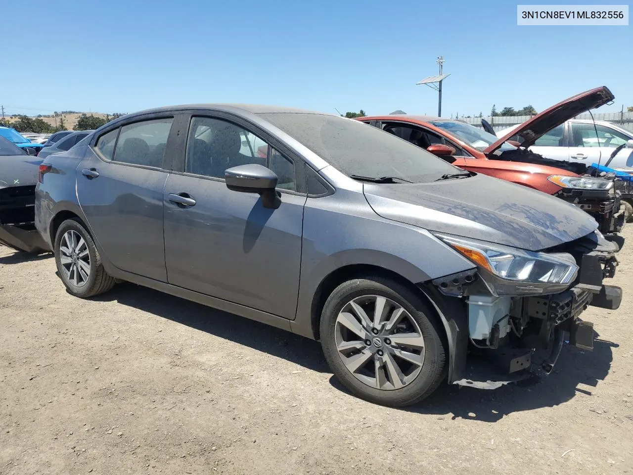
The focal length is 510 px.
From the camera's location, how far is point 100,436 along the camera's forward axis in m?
2.62

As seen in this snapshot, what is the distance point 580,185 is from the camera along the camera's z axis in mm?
5012

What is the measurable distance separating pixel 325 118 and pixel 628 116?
23619 millimetres

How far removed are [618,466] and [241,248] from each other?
233 cm

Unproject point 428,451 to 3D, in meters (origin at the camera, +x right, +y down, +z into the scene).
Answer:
(0.55, 1.05, 2.52)

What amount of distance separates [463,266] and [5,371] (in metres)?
2.95

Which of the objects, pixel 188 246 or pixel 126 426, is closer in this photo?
pixel 126 426

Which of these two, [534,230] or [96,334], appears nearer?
[534,230]

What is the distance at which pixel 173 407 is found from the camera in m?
2.90

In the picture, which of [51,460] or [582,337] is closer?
[51,460]

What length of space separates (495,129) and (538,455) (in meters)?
13.2

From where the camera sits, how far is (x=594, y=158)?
29.9 feet

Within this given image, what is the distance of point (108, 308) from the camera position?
449 centimetres

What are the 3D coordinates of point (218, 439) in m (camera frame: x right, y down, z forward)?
(-0.50, 1.03, 2.61)

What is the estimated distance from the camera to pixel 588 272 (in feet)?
9.29

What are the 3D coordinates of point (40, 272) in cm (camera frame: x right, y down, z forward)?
(-303, 39, 562)

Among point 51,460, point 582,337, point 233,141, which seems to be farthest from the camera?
point 233,141

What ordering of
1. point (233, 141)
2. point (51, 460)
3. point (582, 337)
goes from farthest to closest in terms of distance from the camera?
point (233, 141) → point (582, 337) → point (51, 460)

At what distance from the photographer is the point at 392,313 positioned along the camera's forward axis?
2.79 metres

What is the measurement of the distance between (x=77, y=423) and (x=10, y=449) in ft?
1.06

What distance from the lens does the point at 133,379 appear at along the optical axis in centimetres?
322

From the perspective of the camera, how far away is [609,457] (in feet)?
8.09

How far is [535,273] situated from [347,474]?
1326 mm
